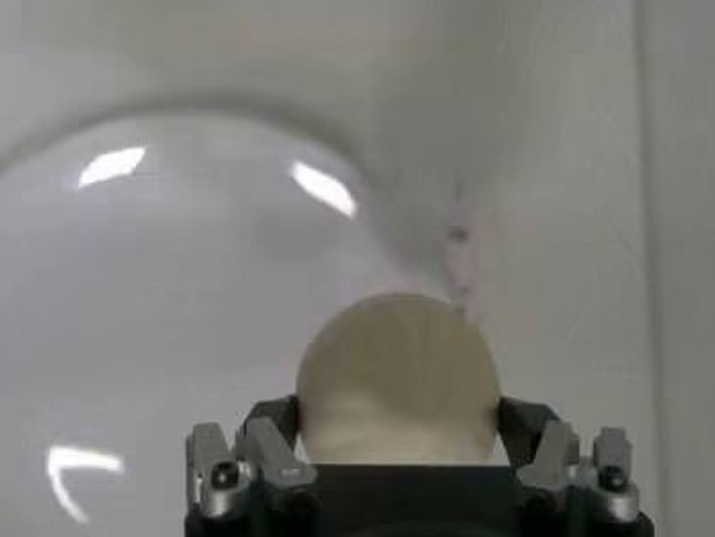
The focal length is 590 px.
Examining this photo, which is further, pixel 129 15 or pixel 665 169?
pixel 665 169

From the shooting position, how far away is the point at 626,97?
435 mm

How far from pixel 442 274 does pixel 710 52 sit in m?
0.231

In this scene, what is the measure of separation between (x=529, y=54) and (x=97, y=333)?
0.346 metres

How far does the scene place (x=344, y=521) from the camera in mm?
143

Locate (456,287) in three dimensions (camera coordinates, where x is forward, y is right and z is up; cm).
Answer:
(39.8, 6.8, -1.3)

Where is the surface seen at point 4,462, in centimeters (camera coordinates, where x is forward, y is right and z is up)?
(33.4, -20.0, -11.0)

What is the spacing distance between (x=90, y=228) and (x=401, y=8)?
0.248 m

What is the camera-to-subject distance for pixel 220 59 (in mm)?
372

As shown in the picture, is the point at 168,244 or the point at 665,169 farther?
the point at 665,169

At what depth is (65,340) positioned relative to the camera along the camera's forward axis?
13.55 inches

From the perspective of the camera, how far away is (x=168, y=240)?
358 mm

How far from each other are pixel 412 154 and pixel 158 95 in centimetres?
16.6

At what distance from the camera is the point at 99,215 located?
0.347 m

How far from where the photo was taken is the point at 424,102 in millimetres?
399

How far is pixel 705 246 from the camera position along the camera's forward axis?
1.263ft

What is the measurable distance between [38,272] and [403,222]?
0.726 feet

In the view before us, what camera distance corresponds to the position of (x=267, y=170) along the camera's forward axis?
0.365 metres

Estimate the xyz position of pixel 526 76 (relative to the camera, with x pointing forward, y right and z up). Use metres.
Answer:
(0.417, 0.122, 0.138)

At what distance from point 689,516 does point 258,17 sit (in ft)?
1.453

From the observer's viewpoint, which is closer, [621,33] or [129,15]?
[129,15]
